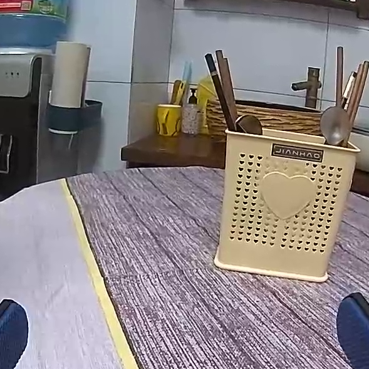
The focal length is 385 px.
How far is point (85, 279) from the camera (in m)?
0.372
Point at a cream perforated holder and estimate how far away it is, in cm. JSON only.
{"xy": [284, 209], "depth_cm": 39.0}
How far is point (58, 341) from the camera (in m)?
0.276
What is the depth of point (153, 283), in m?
0.381
